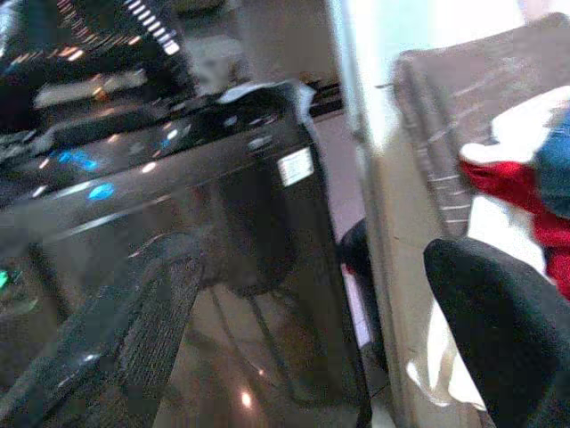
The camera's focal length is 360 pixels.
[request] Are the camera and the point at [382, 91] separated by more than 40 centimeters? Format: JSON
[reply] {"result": true}
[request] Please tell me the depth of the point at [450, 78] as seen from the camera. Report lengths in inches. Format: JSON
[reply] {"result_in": 15.3}
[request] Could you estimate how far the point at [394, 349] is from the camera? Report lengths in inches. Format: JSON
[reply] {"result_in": 31.6}
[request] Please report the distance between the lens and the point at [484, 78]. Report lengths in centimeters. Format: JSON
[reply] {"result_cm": 41.8}
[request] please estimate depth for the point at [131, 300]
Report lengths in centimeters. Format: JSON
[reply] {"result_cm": 6.6}
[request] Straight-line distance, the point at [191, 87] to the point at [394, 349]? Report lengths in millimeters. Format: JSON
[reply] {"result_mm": 726}
